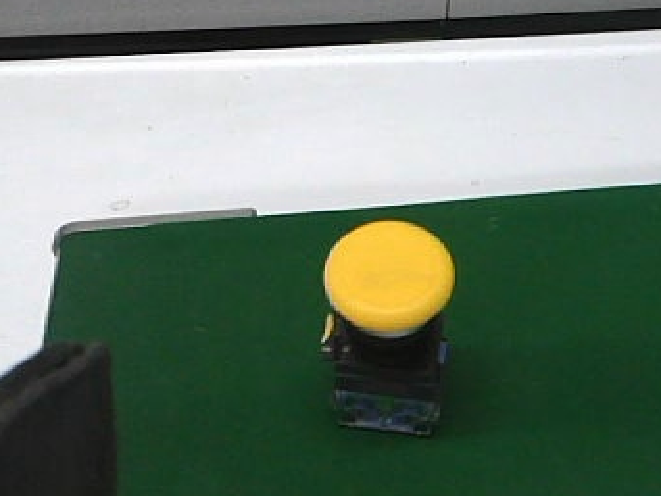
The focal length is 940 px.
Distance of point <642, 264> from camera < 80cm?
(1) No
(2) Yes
(2)
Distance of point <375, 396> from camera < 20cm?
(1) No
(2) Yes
(1)
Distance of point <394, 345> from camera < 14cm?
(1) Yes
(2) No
(2)
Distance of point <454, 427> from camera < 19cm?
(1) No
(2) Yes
(1)
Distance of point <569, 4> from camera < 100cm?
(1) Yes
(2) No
(1)
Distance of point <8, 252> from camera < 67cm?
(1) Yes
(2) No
(1)
